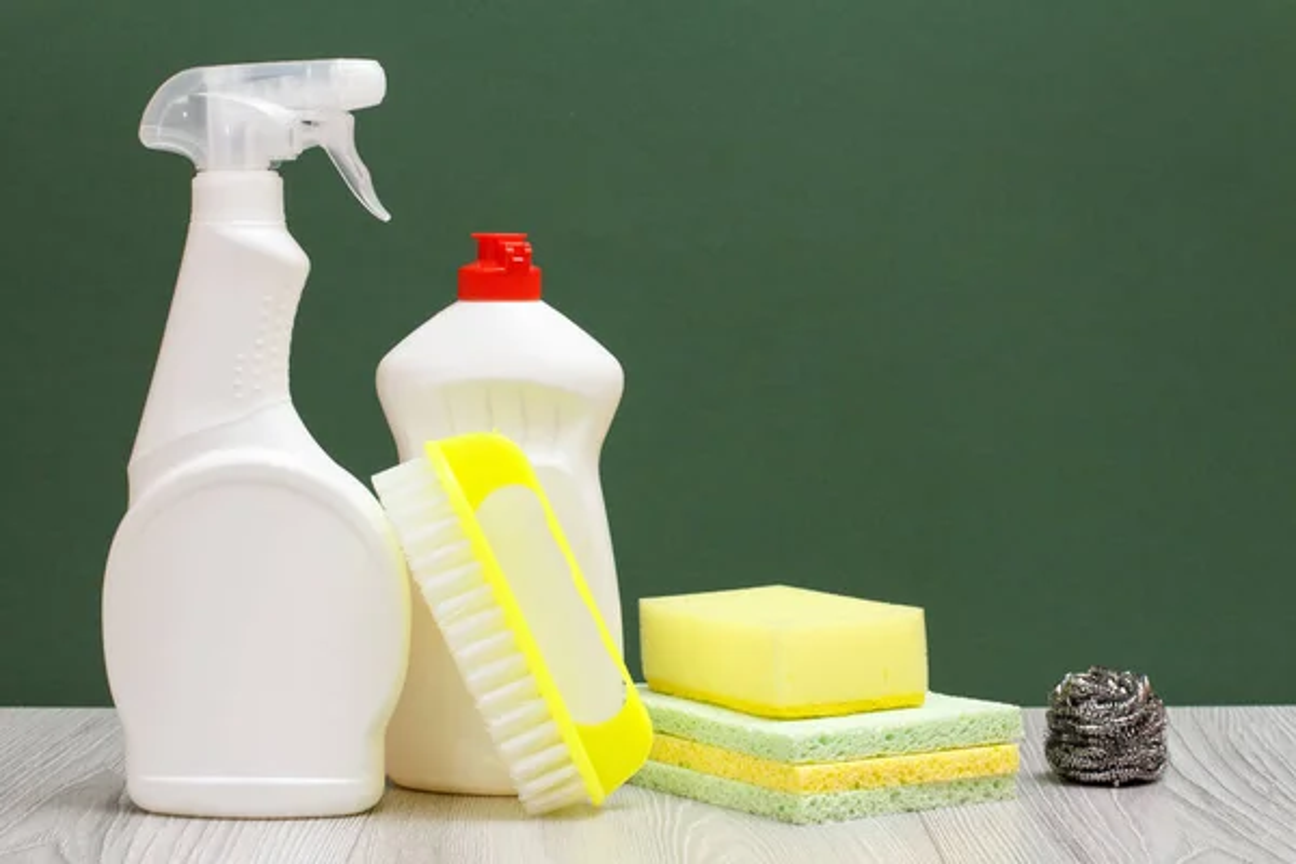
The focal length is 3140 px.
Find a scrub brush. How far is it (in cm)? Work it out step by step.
Position in the image: (517, 618)
Edge pixels: (435, 441), (599, 804)
Apparent size = √((599 − 435)² + (804 − 441)²) = 398 px
True size ≈ 14.1 cm
Depth = focal length × true size ÷ apparent size = 3140 × 14.1 ÷ 398 = 111.2 cm
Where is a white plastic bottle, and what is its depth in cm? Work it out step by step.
Position in the image: (247, 489)
Edge pixels: (247, 68), (253, 813)
Apparent size = √((253 − 247)² + (813 − 68)²) = 745 px
True size ≈ 26.9 cm
Depth = focal length × true size ÷ apparent size = 3140 × 26.9 ÷ 745 = 113.4 cm
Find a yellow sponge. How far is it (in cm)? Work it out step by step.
Position in the image: (837, 770)
Edge pixels: (651, 757), (1014, 770)
Apparent size = √((1014 − 651)² + (770 − 757)²) = 363 px
True size ≈ 13.2 cm
Depth = focal length × true size ÷ apparent size = 3140 × 13.2 ÷ 363 = 114.2 cm
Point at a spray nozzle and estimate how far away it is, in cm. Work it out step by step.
Position in the image: (268, 117)
Edge pixels: (145, 115), (379, 102)
Apparent size = √((379 − 145)² + (115 − 102)²) = 234 px
True size ≈ 8.5 cm
Depth = focal length × true size ÷ apparent size = 3140 × 8.5 ÷ 234 = 114.1 cm
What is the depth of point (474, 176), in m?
1.401
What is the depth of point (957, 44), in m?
1.413
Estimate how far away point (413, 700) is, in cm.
117.5
